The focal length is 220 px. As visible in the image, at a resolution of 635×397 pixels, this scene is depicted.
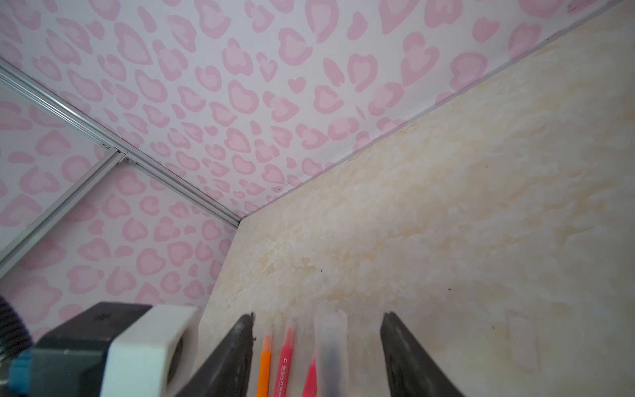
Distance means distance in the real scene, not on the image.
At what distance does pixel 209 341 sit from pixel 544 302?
1.940 feet

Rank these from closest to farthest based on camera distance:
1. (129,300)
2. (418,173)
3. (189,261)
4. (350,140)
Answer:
(418,173) < (350,140) < (129,300) < (189,261)

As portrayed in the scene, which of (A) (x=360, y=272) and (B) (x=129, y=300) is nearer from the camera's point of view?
(A) (x=360, y=272)

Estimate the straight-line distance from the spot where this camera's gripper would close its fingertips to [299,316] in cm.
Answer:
30.6

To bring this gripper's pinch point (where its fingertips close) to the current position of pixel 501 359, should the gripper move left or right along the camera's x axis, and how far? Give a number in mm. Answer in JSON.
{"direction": "right", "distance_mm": 160}

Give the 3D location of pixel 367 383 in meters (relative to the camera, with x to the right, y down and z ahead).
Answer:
(0.058, 0.193, 0.248)

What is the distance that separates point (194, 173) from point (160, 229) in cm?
18.8

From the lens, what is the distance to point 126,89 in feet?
1.745

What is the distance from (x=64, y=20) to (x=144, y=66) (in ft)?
0.482

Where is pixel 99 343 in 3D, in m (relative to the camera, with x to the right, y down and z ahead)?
(-0.074, 0.046, 0.075)

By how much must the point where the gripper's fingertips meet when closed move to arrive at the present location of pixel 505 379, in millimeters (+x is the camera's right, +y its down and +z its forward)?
(156, 88, 87)

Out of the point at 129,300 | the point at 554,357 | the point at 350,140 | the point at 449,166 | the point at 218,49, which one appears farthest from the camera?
the point at 129,300

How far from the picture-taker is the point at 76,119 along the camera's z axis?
58.6cm

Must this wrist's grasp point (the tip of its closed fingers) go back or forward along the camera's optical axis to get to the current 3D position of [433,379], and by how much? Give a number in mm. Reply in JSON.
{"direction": "back", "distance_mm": 34}

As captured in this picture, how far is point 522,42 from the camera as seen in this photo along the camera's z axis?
355mm

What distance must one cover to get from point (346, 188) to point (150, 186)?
2.040 feet

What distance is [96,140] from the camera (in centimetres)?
61.4

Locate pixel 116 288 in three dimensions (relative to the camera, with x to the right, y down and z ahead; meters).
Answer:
(-0.507, 0.213, 0.564)

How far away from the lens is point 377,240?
13.54 inches

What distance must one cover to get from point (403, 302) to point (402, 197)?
0.491 feet

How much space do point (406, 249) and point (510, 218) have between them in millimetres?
116

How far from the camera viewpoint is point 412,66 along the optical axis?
1.331 feet

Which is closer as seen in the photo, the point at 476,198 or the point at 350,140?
the point at 476,198

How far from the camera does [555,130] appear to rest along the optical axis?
255 millimetres

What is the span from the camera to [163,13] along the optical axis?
0.412 meters

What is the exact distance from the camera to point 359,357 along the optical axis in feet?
0.880

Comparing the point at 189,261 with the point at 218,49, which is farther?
the point at 189,261
